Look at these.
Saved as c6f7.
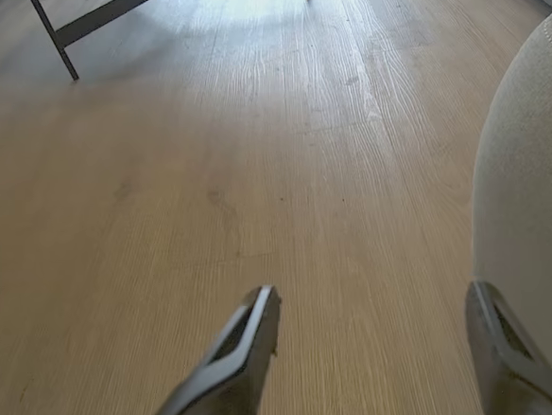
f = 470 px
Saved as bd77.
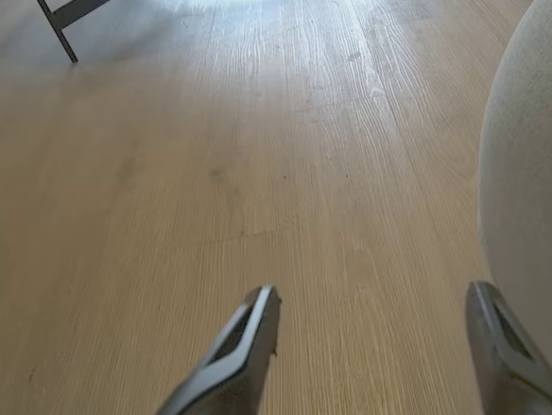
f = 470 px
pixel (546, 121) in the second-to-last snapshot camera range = 24 cm
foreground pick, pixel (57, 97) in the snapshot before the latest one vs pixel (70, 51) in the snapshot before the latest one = Pixel (57, 97) in the snapshot before the latest one
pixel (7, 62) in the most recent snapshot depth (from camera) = 139 cm
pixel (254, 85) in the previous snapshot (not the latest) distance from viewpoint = 105 cm
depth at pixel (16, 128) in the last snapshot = 108 cm
